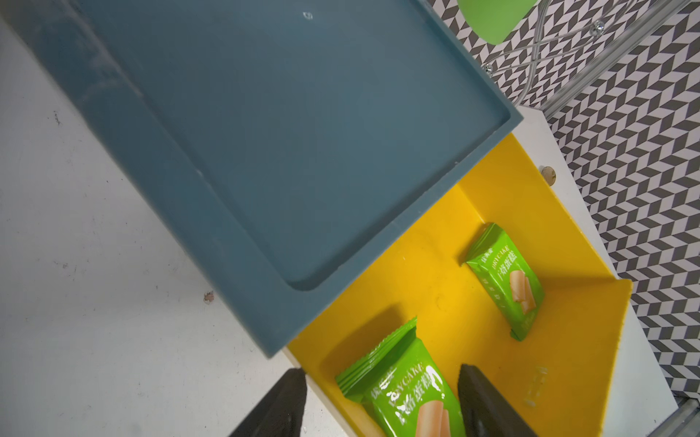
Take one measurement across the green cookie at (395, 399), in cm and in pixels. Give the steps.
True size ≈ 5.4 cm
Edge pixels: (368, 413), (442, 376)
Size in pixels = sqrt((442 - 368)^2 + (413 - 376)^2) = 83 px
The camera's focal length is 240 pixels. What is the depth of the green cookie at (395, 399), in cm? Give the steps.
Distance = focal length * true size / size in pixels = 240 * 5.4 / 83 = 15.6 cm
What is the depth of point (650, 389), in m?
0.468
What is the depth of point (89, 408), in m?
0.196
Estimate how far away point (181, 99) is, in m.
0.091
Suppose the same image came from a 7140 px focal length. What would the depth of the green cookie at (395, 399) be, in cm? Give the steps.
Distance = focal length * true size / size in pixels = 7140 * 5.4 / 83 = 464.5 cm
